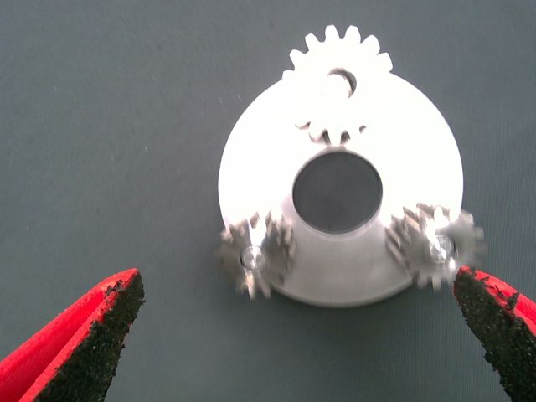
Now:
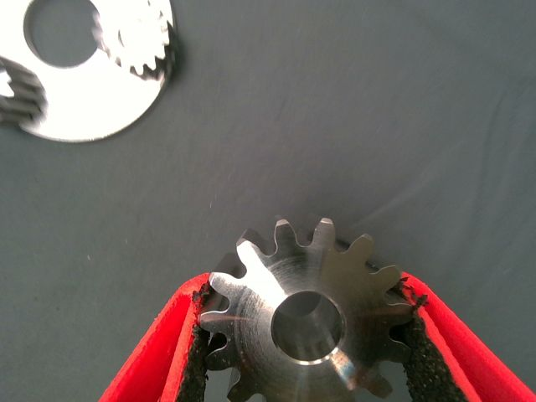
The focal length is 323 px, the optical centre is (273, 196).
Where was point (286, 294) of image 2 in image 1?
moved
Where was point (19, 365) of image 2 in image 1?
out of view
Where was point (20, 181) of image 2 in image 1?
[232, 300]
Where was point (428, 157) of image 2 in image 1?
out of view
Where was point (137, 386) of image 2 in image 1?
on the gripper
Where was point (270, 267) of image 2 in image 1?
moved
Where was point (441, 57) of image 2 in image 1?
out of view
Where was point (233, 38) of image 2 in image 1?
[521, 237]
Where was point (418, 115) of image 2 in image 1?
out of view
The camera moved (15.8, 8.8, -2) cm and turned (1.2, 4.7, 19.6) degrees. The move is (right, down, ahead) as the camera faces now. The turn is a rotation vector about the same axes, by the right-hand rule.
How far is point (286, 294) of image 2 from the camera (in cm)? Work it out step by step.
In image 1: it moved, so can't triangulate
Estimated depth ≈ 7.4 cm
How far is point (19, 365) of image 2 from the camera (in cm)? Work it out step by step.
In image 1: out of view, so can't triangulate
Estimated depth ≈ 23.8 cm
